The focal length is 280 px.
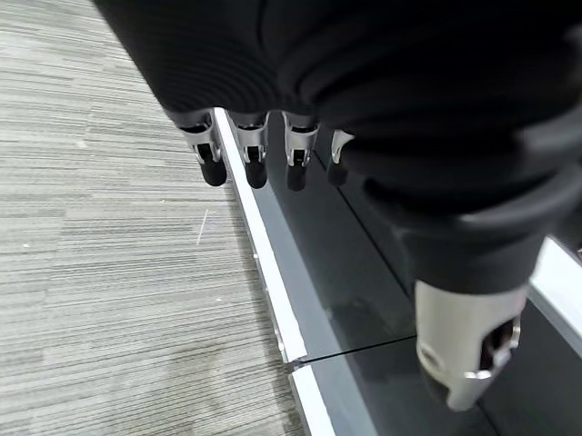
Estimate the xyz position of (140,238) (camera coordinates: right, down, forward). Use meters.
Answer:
(-0.406, 0.011, 0.728)

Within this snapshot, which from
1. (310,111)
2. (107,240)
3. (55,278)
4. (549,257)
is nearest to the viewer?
(310,111)

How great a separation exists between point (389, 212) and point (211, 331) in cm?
62.5

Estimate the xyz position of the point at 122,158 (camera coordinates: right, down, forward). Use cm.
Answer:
(-57.2, -24.8, 91.8)

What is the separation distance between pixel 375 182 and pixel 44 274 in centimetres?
78.1

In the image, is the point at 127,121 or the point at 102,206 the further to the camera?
the point at 127,121

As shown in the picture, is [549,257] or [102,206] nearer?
[549,257]

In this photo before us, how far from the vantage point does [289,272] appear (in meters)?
0.582

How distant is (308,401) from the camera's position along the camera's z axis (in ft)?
1.426

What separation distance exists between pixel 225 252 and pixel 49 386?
43.0 cm

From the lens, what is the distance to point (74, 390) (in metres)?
0.479

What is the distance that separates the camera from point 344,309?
55.8cm

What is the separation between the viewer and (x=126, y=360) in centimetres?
53.3

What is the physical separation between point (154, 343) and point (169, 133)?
32.74 inches

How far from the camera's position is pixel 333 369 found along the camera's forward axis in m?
0.469

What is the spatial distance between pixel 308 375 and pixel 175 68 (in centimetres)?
46.9

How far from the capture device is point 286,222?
2.241 ft

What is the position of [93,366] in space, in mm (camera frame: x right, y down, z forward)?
(-372, 242, 510)

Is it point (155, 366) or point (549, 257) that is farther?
point (155, 366)

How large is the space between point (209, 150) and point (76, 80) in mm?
1464

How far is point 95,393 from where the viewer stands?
48.4 centimetres

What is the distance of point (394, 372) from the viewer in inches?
19.53

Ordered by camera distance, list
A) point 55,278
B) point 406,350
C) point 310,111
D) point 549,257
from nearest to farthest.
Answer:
1. point 310,111
2. point 549,257
3. point 406,350
4. point 55,278
